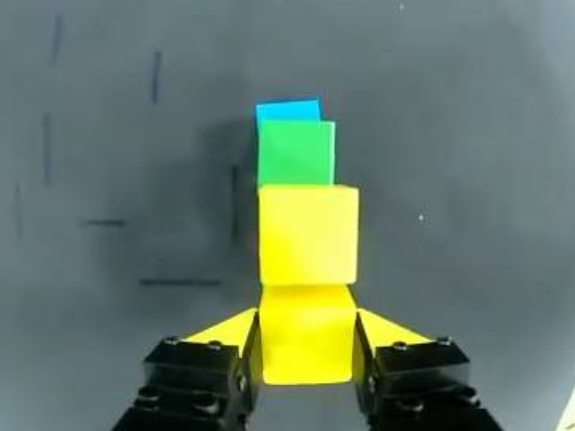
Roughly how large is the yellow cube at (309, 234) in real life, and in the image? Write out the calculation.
Real size ≈ 3.1 cm
Opposite edges: (309, 185), (309, 283)
Size in the image = 283 - 185 = 98 px
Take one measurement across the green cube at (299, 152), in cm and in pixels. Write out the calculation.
Real size ≈ 2.9 cm
Opposite edges: (258, 152), (333, 152)
Size in the image = 333 - 258 = 75 px
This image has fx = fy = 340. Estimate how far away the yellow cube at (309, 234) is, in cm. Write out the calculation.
Distance from the camera = focal length × real size / size in the image = 340 × 3.1 / 98 = 10.8 cm
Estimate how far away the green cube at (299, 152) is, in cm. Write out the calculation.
Distance from the camera = focal length × real size / size in the image = 340 × 2.9 / 75 = 13.1 cm
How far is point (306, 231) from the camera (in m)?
0.101
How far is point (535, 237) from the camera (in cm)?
20.7
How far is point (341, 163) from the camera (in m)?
0.191
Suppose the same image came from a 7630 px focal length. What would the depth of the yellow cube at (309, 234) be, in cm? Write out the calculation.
Distance from the camera = focal length × real size / size in the image = 7630 × 3.1 / 98 = 241.4 cm
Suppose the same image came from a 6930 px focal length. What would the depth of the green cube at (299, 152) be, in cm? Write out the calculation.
Distance from the camera = focal length × real size / size in the image = 6930 × 2.9 / 75 = 268.0 cm
